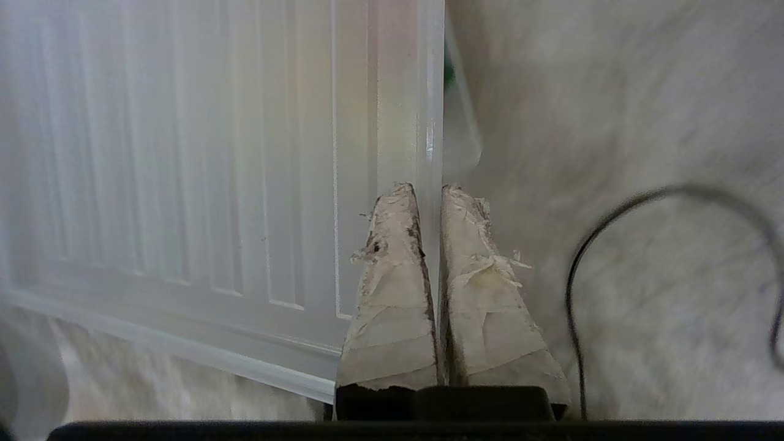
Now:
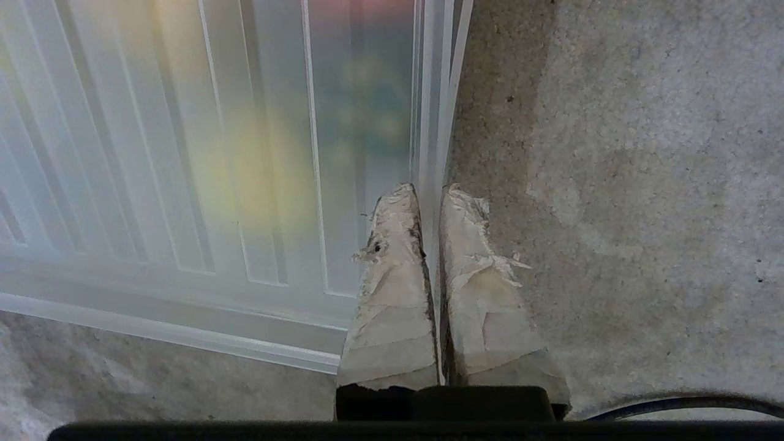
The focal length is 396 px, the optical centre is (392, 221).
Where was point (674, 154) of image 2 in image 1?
[561, 91]
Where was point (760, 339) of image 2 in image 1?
[646, 165]
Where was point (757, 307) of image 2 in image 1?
[635, 148]
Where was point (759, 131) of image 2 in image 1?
[589, 70]
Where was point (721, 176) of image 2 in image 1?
[585, 93]
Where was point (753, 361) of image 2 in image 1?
[650, 178]
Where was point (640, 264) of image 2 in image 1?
[571, 147]
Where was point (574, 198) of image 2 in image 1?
[528, 126]
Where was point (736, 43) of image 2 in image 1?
[562, 41]
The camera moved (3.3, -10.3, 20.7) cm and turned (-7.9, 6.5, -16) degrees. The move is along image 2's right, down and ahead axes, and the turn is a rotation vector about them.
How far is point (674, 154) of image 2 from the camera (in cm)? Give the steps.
Same point in image 1: (561, 91)
Lens distortion: small
With the camera's turn undone = (561, 91) rotated by (7.9, -6.5, 16) degrees = (553, 83)
Shift in x = 553 − 674 = -121 px
Pixels from centre = 553 − 392 = 161 px
Depth = (focal length × move right − pixels from centre × move ahead) / shift = (396 × 3.3 − 161 × 20.7) / (-121) = (1306.8 − 3332.7) / (-121) = -2025.9 / (-121) = 16.7 cm
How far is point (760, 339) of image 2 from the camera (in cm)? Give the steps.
Same point in image 1: (646, 165)
Lens distortion: small
With the camera's turn undone = (646, 165) rotated by (7.9, -6.5, 16) degrees = (603, 178)
Shift in y = 178 − 339 = -161 px
Pixels from centre = 178 − 221 = -43 px
Depth = (focal length × move down − pixels from centre × move ahead) / shift = (396 × (-10.3) − (-43) × 20.7) / (-161) = (-4078.8 − (-890.1)) / (-161) = -3188.7 / (-161) = 19.8 cm
